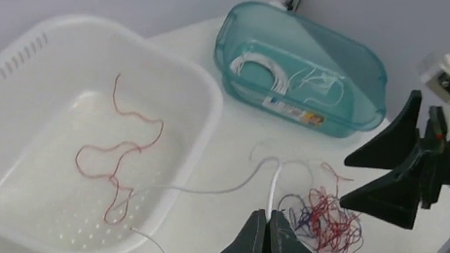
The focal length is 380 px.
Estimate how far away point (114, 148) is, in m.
0.640
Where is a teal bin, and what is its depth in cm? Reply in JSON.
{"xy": [283, 64], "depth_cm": 87.4}
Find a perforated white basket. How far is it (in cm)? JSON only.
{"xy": [39, 103], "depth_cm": 58.0}
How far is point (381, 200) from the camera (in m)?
0.401
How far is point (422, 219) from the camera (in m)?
0.795
